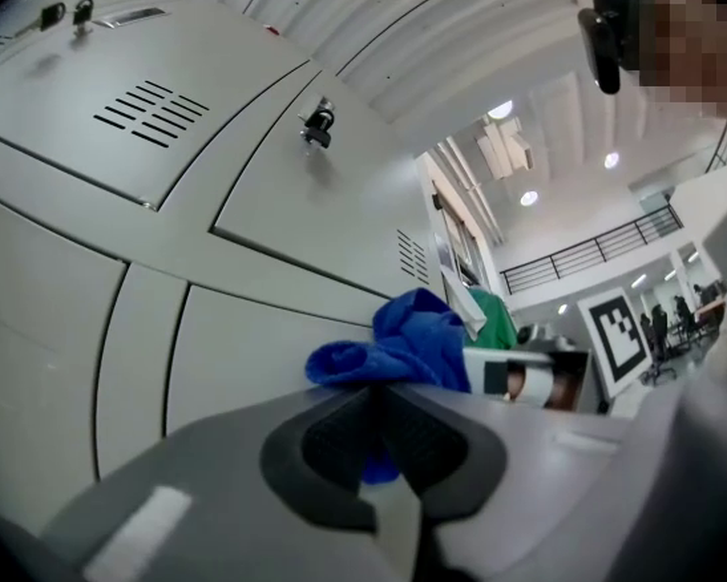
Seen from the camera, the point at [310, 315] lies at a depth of 5 inches.
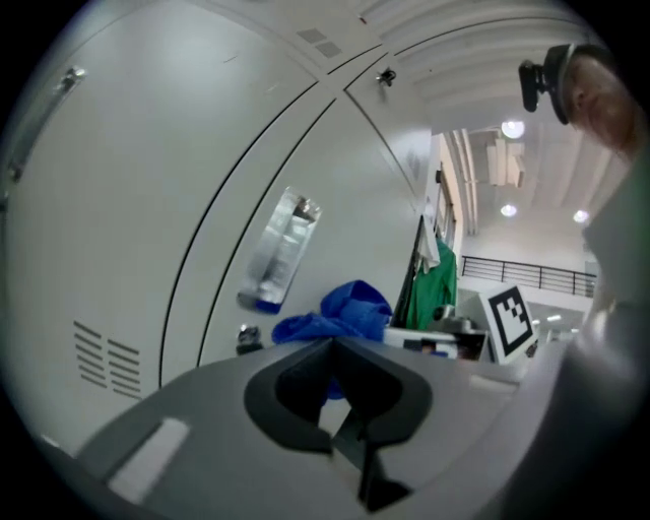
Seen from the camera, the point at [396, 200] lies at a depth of 10 inches.
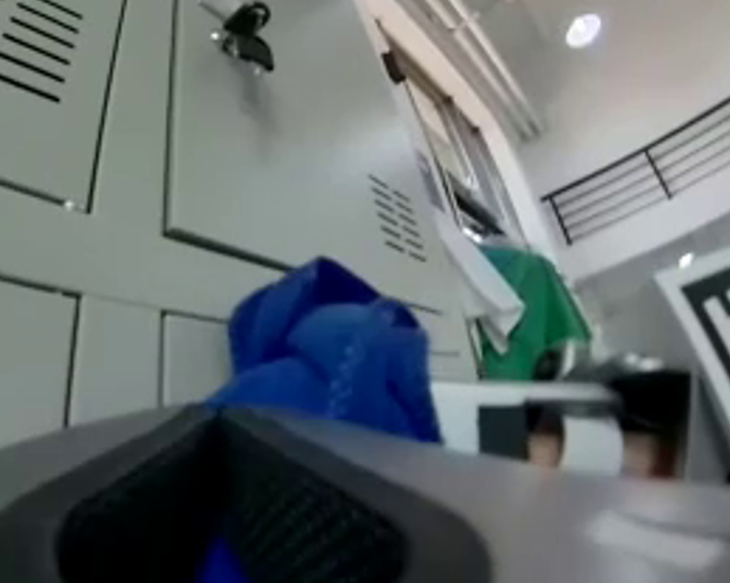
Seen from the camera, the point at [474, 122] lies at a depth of 226 inches.
